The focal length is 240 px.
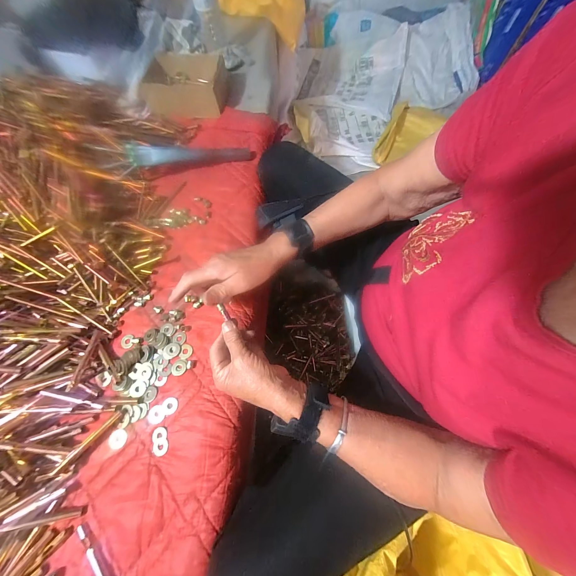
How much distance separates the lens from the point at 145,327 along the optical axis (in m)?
0.406

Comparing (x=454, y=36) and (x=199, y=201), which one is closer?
(x=199, y=201)

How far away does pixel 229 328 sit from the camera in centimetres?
31.9

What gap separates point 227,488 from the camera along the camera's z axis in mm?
312

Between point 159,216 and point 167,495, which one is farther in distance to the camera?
point 159,216

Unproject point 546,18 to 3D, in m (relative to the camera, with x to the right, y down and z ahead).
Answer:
(1.090, -1.136, 1.028)

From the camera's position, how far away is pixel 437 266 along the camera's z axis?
9.62 inches

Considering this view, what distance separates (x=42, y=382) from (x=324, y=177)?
58.7 centimetres

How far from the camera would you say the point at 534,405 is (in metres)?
0.173

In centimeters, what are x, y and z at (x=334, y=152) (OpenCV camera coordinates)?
(21.6, -62.9, 112.9)

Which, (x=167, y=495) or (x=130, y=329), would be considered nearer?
(x=167, y=495)

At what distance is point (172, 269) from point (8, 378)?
0.853 ft

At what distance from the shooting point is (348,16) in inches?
47.18

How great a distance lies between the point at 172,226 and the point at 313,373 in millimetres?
500

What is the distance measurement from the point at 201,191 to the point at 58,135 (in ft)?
0.951

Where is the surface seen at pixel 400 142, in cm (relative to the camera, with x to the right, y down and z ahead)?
(49.1, -63.3, 106.5)

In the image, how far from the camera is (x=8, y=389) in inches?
13.14

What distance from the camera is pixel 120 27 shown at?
597mm

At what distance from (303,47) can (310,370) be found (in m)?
1.493

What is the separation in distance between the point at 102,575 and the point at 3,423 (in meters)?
0.229

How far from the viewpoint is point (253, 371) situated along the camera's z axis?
285mm

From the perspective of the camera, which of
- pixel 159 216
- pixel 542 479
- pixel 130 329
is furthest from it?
pixel 159 216

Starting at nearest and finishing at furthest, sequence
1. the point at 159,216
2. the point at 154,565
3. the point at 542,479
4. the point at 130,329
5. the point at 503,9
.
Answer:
the point at 542,479
the point at 154,565
the point at 130,329
the point at 159,216
the point at 503,9
